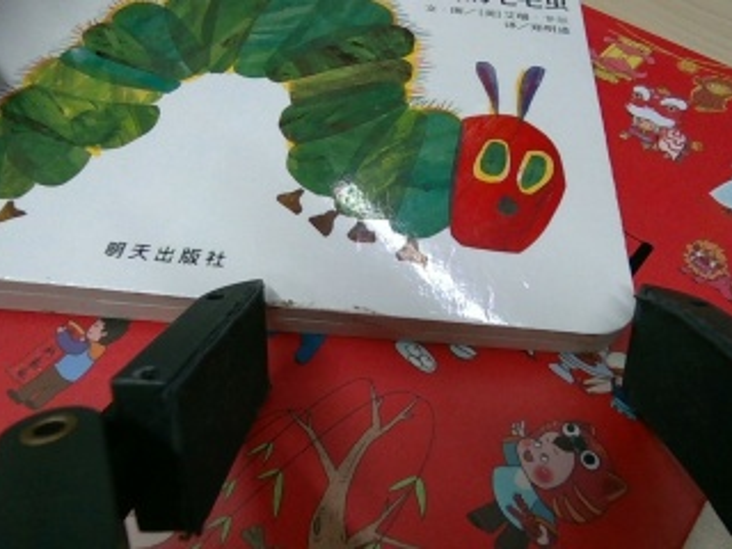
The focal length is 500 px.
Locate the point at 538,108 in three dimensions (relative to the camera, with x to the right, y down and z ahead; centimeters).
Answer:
(4.0, -3.8, 11.3)

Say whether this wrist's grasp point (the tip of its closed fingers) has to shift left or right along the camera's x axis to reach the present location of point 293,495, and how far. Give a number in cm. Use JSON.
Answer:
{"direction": "left", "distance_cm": 2.9}

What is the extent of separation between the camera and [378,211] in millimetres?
97

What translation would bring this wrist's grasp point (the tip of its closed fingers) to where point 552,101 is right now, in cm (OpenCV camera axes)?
(2.8, -4.7, 0.3)

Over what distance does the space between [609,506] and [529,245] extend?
5.0cm

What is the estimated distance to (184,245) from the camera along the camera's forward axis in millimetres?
93

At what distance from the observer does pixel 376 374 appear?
0.338ft

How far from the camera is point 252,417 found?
0.275 feet

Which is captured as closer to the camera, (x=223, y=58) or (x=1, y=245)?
(x=1, y=245)

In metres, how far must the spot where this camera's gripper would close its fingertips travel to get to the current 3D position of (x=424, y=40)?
0.070

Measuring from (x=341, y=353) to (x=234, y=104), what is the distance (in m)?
0.060

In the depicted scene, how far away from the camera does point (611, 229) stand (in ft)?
0.309

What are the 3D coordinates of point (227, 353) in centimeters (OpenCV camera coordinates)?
(-1.9, 1.1, 7.1)

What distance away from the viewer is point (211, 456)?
2.64 inches

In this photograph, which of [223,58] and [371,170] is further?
[223,58]

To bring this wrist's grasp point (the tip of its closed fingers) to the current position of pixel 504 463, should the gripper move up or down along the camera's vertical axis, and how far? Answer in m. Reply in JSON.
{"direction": "down", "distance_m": 0.029}

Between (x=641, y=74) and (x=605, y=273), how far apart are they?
0.318ft

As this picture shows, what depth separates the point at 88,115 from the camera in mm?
109

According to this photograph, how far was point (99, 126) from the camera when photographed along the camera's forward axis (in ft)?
0.353

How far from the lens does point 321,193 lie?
99mm

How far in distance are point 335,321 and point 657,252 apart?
0.081m

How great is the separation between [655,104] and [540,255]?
88 mm

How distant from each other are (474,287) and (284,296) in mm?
34

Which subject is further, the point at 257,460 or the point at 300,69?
the point at 300,69

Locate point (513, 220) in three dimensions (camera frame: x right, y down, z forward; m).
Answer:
(0.029, -0.010, 0.095)
